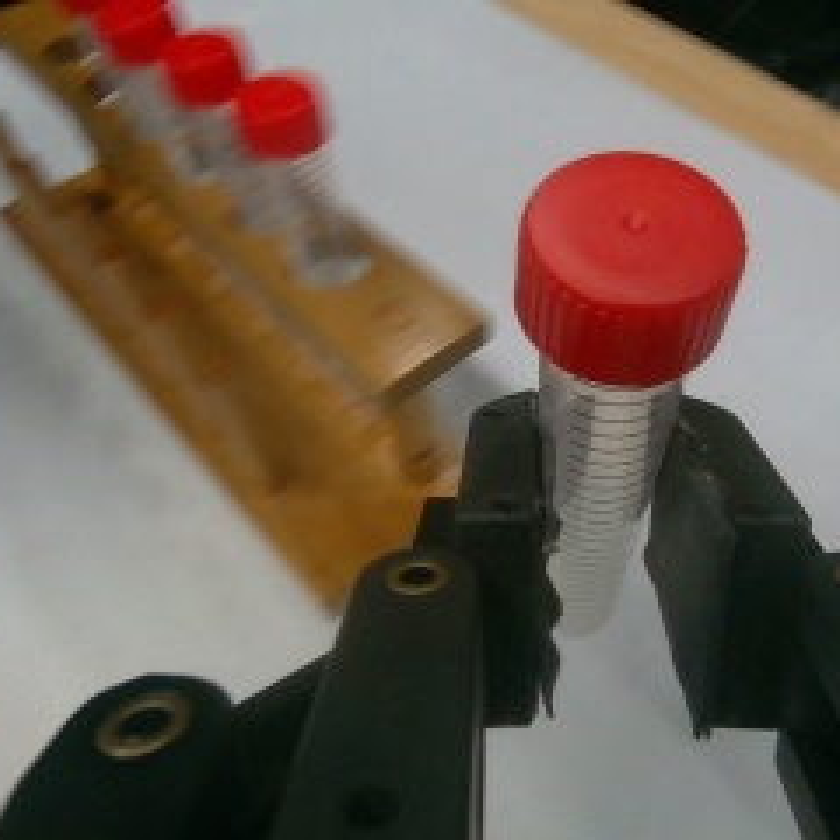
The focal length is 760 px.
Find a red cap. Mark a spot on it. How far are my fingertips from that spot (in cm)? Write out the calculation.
Where the fingertips would meet: at (584, 463), depth ≈ 11.2 cm
Red cap: at (631, 225), depth ≈ 5.9 cm
Ahead = object depth − fingertip depth = 5.9 − 11.2 = -5.3 cm
Right of the fingertips ≈ 0.0 cm
Down from the fingertips ≈ -2.2 cm
Straight-line distance = √(ahead² + right² + down²) = √((-5.3)² + 0.0² + (-2.2)²) = 5.7 cm
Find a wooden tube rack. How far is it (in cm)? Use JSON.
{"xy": [285, 369], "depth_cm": 27.3}
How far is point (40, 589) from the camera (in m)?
0.24
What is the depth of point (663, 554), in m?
0.09
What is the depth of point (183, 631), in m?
0.23
